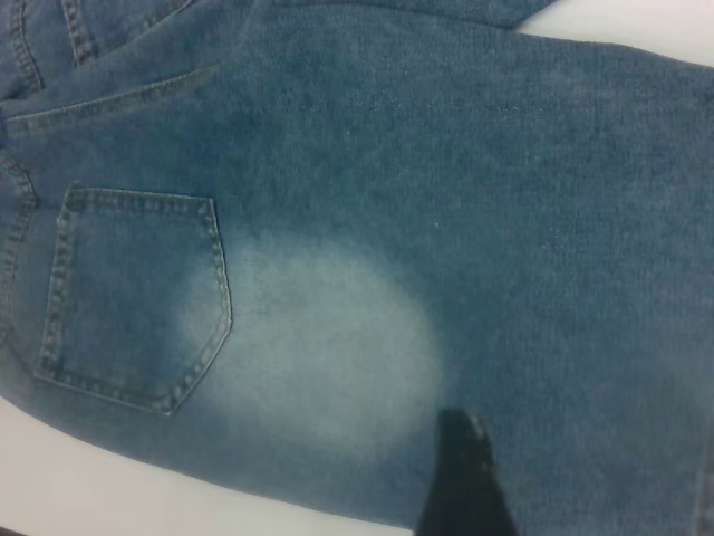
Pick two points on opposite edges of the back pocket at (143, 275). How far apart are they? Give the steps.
Physical size ~ 12.4 cm
Opposite edges: (123, 404), (156, 194)
Apparent size = sqrt((156 - 123)**2 + (404 - 194)**2) = 213 px
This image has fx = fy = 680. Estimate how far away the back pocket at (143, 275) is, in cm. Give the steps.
Depth = focal length * physical size / apparent size = 680 * 12.4 / 213 = 39.6 cm
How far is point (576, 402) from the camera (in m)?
0.286
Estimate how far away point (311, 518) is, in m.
0.340
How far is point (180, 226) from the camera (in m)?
0.388
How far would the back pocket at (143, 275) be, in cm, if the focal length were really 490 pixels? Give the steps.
Depth = focal length * physical size / apparent size = 490 * 12.4 / 213 = 28.5 cm
